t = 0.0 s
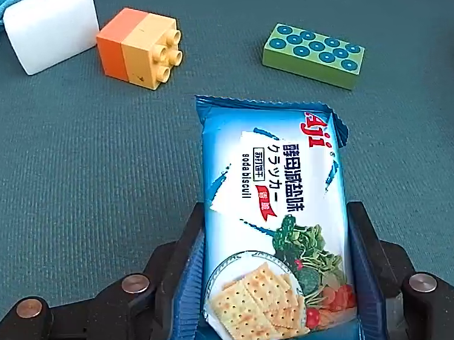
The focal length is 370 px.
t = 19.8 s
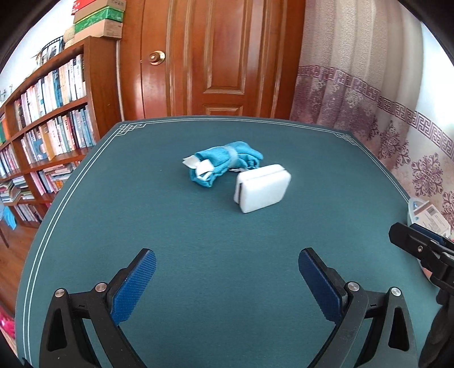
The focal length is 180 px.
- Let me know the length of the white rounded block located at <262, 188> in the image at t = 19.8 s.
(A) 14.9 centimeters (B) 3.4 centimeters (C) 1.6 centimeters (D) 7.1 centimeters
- D
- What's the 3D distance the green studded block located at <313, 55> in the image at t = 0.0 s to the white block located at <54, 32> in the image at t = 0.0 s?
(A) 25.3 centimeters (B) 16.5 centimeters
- B
